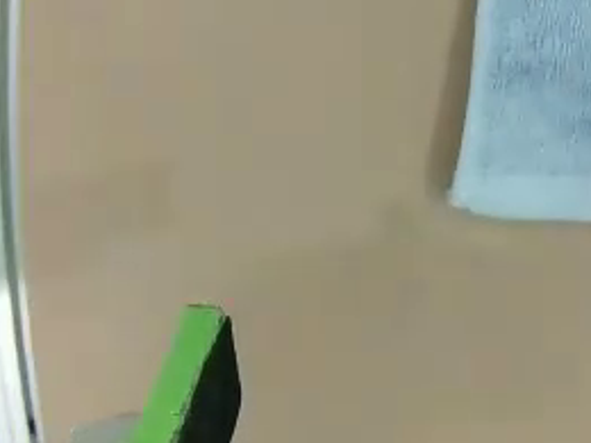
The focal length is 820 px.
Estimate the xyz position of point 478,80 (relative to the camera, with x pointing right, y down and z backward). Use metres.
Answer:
(0.060, -0.046, -0.265)

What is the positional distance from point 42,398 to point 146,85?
137 mm

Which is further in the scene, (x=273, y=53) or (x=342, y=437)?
(x=342, y=437)

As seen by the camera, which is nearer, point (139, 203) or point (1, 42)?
point (139, 203)

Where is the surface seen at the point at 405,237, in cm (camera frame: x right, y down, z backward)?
(3.8, 0.6, -28.8)

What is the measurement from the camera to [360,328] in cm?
30.3

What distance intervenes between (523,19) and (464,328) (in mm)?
117

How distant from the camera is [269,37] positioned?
0.26 meters

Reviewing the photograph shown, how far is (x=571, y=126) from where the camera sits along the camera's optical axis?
27.1 centimetres

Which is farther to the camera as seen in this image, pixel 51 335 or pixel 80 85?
pixel 51 335

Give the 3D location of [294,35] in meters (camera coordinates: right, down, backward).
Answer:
(-0.001, -0.059, -0.260)

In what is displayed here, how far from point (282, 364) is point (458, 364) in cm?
6.6

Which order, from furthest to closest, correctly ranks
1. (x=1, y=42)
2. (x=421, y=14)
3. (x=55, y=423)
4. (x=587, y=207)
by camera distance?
(x=1, y=42) → (x=55, y=423) → (x=587, y=207) → (x=421, y=14)

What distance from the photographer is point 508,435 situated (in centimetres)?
32.4

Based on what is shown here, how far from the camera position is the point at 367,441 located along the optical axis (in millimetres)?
325

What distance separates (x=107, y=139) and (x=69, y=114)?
0.02 meters

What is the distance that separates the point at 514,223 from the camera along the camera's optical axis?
286 millimetres

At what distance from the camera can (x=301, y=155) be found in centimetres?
27.6

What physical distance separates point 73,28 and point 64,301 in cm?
10.1

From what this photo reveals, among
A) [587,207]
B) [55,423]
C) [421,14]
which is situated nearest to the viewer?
[421,14]

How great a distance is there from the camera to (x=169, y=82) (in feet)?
0.88

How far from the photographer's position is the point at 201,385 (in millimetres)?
121

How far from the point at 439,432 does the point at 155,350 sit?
0.381 feet
